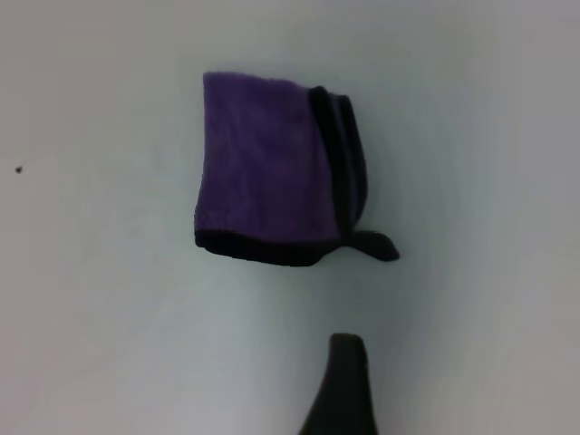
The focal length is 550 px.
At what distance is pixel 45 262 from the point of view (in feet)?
1.170

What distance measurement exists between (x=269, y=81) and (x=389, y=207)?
11.6 centimetres

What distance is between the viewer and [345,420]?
0.292ft

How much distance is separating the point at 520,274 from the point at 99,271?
281mm

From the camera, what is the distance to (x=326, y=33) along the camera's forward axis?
0.382 metres

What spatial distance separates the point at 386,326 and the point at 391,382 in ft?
0.121

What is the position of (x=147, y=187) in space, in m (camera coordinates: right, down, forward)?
(-0.091, -0.023, 0.364)

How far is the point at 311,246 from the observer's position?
1.144ft

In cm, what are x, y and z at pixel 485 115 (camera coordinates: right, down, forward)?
(13.9, -7.4, 38.5)

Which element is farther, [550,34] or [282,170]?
[550,34]

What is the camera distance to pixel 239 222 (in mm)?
347

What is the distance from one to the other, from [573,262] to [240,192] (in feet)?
0.762

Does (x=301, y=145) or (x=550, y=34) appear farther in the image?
(x=550, y=34)

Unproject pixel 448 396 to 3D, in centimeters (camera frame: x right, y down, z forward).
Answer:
(10.8, 11.6, 37.0)

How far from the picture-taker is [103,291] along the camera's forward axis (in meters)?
0.358

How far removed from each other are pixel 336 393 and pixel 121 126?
30.8cm

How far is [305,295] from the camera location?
0.367 metres

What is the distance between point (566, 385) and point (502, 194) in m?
0.136

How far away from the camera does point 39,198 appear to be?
0.359 meters

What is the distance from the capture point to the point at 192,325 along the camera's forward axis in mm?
360
